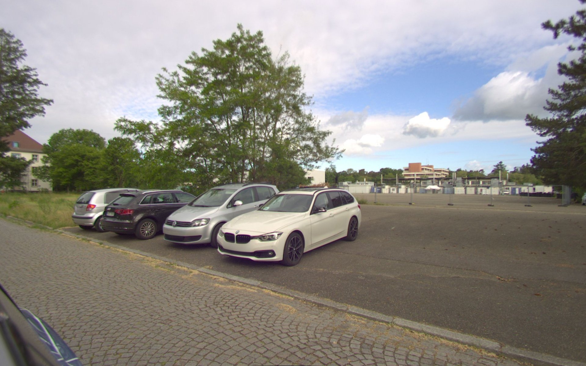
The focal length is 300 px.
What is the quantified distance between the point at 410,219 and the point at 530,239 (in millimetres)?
4664

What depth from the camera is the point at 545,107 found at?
3982cm

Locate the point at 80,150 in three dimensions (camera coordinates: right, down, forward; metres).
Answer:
(-46.98, -6.84, 68.89)

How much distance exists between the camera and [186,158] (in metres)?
16.4

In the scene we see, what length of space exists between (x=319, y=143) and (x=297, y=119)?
3.02 meters

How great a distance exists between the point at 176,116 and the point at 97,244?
8464 millimetres

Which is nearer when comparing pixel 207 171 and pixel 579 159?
pixel 207 171

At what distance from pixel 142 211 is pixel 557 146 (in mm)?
43493

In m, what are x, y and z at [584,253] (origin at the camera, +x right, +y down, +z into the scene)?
(6.08, 1.44, 6.26)

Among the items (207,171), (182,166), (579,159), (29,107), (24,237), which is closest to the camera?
(24,237)

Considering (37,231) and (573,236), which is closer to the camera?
(573,236)

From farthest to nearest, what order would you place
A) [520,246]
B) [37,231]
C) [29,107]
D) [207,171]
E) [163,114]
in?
1. [29,107]
2. [163,114]
3. [207,171]
4. [37,231]
5. [520,246]

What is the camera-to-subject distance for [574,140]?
32.5 meters

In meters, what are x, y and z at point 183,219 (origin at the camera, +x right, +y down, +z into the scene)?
(-2.56, 0.88, 7.42)

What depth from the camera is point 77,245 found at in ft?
26.9

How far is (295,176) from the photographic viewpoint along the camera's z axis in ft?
73.4

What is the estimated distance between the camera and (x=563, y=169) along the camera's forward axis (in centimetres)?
3352

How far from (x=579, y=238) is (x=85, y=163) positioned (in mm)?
77047

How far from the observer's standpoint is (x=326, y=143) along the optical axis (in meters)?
20.4

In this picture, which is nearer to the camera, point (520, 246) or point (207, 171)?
point (520, 246)

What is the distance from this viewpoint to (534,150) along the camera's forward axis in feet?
125

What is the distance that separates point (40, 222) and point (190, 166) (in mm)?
6711

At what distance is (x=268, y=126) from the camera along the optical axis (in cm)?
2082
